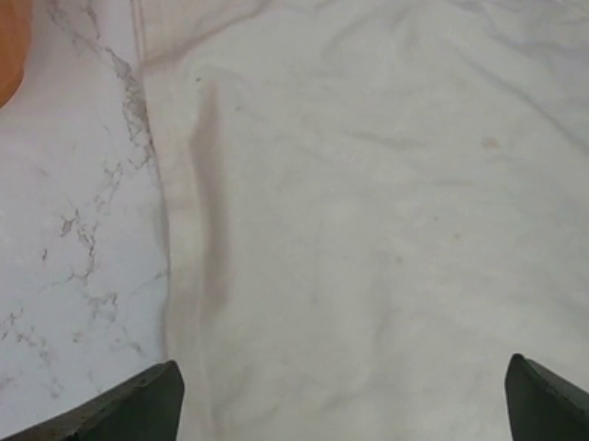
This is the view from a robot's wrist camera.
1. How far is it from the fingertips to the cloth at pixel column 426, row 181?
My estimate: 31.8 centimetres.
